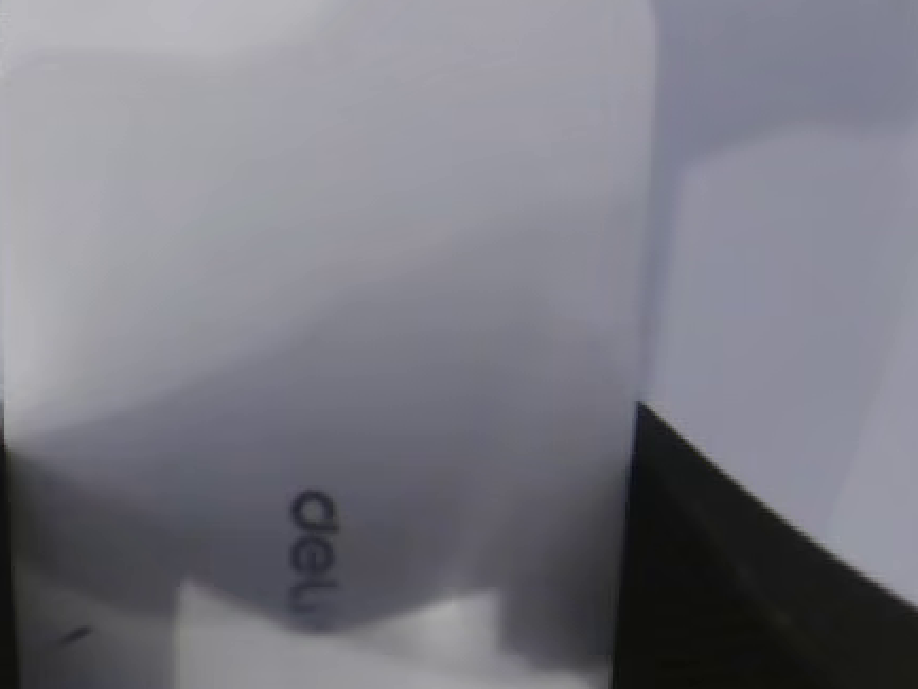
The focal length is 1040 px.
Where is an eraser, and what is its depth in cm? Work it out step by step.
Position in the image: (316, 240)
Edges: (1, 336), (641, 336)
Size in pixels = 641 - 1 = 640 px
Physical size ≈ 6.3 cm
Distance from the camera = focal length · physical size / size in pixels = 1040 · 6.3 / 640 = 10.2 cm
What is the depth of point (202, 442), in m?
0.102
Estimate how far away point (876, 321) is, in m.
0.187
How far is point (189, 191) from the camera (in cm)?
10.0
